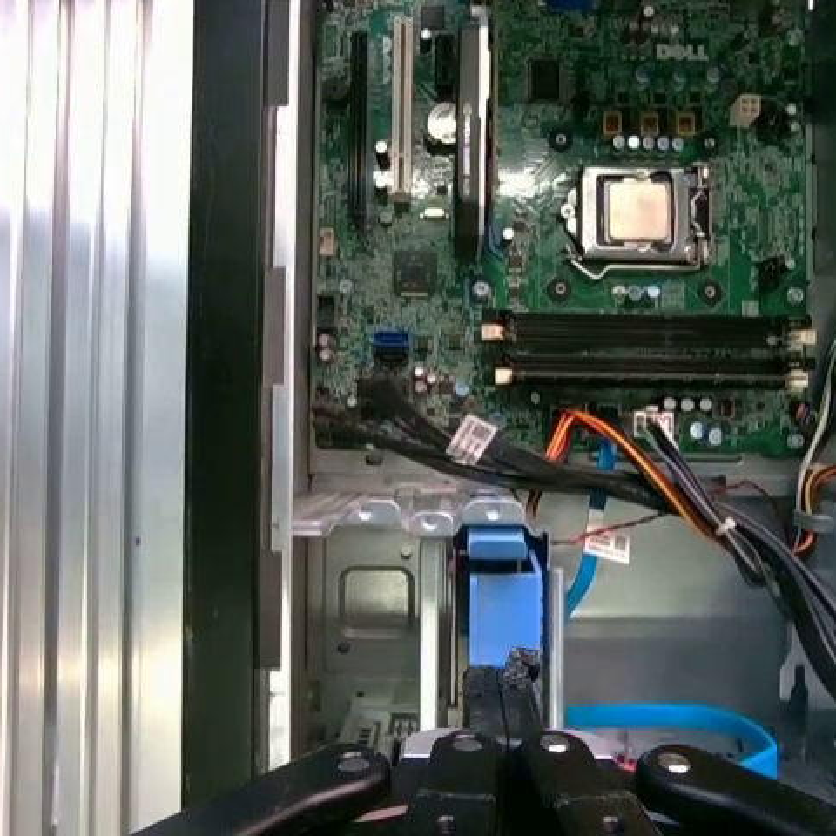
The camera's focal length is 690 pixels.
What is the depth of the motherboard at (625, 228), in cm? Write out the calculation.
True span ≈ 24.3 cm
Opposite edges: (317, 228), (807, 228)
Apparent span = 807 - 317 = 490 px
Distance from the camera = focal length · true span / apparent span = 690 · 24.3 / 490 = 34.2 cm
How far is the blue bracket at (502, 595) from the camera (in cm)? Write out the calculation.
True span ≈ 2.0 cm
Opposite edges: (471, 596), (543, 595)
Apparent span = √((543 - 471)² + (596 - 595)²) = 72 px
Distance from the camera = focal length · true span / apparent span = 690 · 2.0 / 72 = 19.2 cm
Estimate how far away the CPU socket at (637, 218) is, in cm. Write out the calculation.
True span ≈ 7.2 cm
Opposite edges: (565, 220), (709, 218)
Apparent span = √((709 - 565)² + (220 - 218)²) = 144 px
Distance from the camera = focal length · true span / apparent span = 690 · 7.2 / 144 = 34.5 cm
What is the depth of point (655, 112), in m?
0.341
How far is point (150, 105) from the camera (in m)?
0.355
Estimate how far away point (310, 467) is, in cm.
33.9
